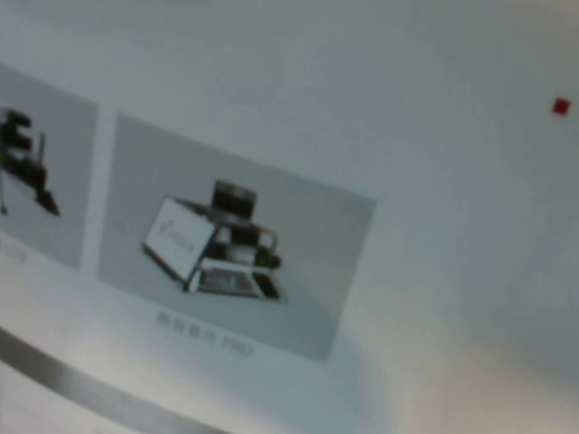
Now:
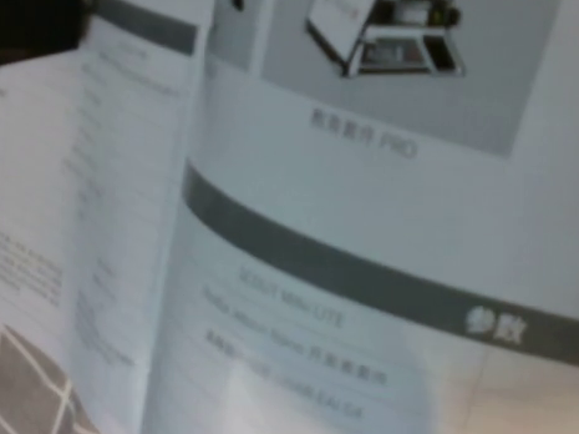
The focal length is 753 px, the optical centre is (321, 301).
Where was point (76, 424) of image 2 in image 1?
out of view
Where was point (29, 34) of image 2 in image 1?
out of view
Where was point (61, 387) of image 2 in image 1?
out of view
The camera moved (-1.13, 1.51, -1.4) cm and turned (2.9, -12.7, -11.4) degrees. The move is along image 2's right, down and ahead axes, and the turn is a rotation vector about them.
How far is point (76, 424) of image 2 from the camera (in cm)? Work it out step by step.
Same point in image 1: out of view, so can't triangulate
Depth ≈ 29.8 cm
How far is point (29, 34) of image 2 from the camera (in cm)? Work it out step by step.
Same point in image 1: out of view, so can't triangulate
Depth ≈ 23.9 cm
